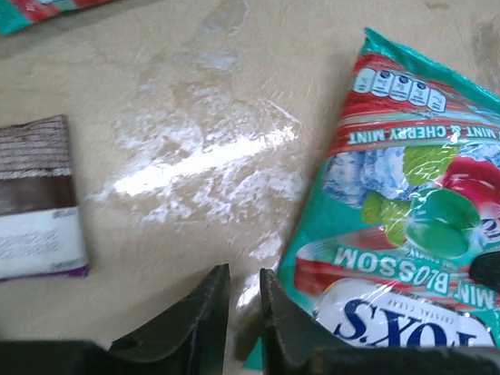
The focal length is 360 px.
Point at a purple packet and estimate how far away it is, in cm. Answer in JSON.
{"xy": [24, 231], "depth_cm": 12.2}
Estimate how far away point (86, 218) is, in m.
0.14
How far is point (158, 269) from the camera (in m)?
0.15
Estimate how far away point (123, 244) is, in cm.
14.8
